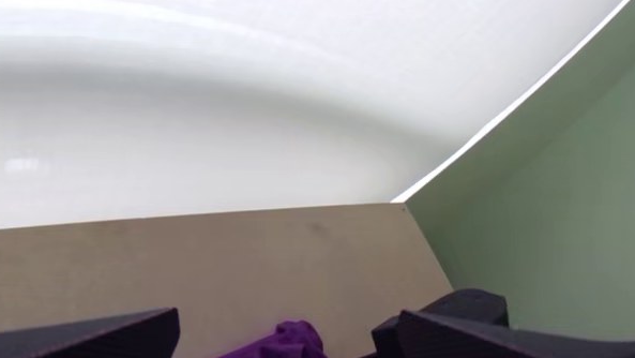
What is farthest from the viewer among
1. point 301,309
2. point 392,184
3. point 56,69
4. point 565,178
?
point 565,178

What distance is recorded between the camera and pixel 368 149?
0.739 m

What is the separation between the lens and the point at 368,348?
48.6 centimetres

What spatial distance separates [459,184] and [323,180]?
961mm

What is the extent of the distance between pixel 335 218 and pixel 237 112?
0.853 ft

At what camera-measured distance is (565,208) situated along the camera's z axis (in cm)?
147.0

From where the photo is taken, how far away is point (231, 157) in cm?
54.3

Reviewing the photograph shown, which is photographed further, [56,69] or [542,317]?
[542,317]

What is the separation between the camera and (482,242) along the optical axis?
176.6 cm

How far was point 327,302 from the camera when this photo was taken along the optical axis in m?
0.496

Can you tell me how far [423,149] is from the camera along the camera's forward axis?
86.6 cm

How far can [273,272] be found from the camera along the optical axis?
47.2 centimetres

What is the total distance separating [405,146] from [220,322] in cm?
56.9

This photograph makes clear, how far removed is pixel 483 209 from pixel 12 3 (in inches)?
76.17

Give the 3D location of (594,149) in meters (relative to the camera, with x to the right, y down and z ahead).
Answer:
(1.307, -0.185, 1.380)

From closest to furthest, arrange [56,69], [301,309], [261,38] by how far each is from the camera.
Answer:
[56,69], [261,38], [301,309]

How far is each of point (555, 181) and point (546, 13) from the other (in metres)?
1.190

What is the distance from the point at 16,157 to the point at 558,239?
1926 millimetres

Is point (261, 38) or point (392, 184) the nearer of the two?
point (261, 38)

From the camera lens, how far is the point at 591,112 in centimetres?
138.7

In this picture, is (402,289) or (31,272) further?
(402,289)

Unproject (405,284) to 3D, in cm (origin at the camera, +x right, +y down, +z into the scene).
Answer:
(15.9, 18.5, 63.0)

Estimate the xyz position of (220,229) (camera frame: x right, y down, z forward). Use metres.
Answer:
(-0.127, 0.065, 0.466)
